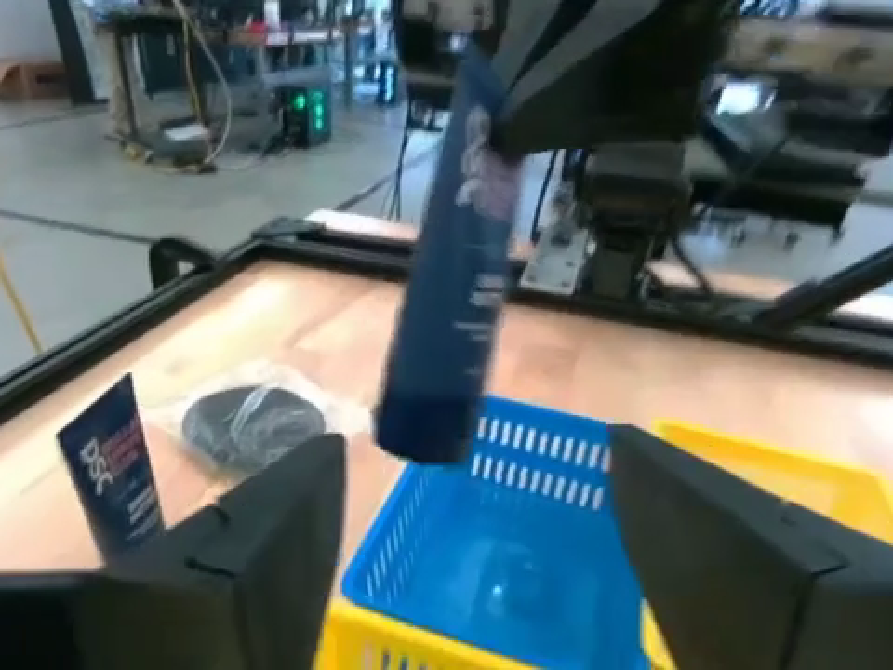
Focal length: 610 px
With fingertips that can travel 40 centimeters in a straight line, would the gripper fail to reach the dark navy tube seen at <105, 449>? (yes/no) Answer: no
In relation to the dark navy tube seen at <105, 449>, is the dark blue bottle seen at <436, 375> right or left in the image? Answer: right
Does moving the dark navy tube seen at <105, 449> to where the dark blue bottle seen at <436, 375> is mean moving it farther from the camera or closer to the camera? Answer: closer
